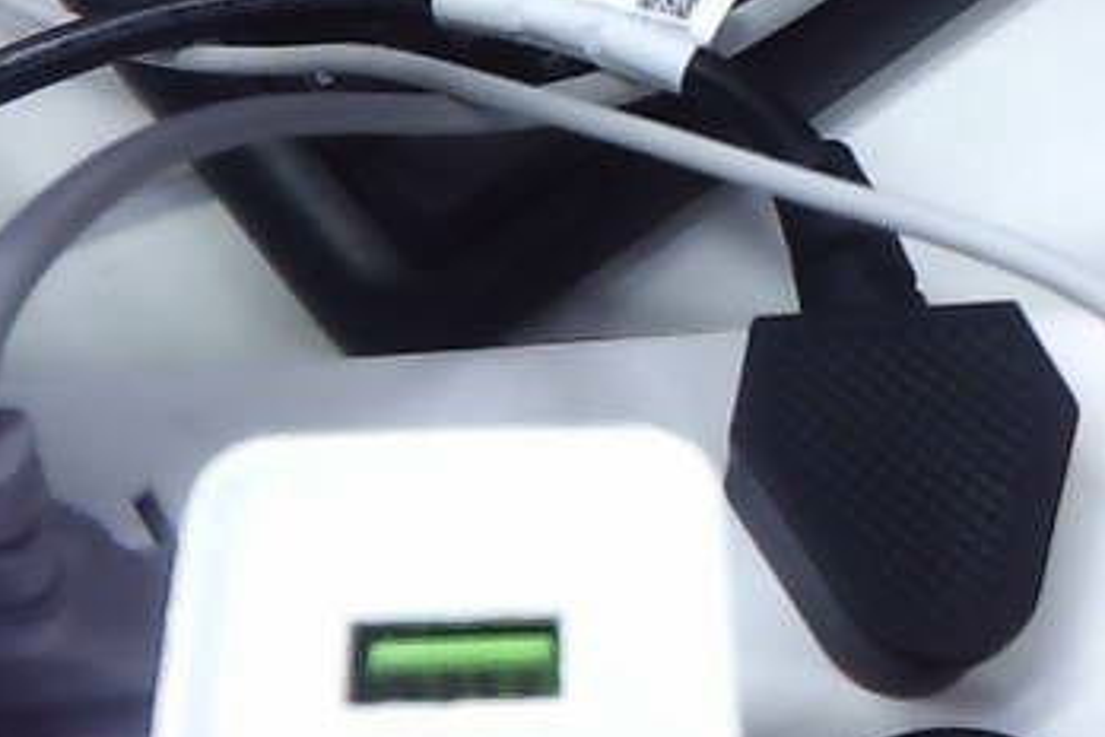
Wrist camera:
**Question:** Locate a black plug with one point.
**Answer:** (903, 478)

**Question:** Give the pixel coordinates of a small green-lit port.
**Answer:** (449, 662)

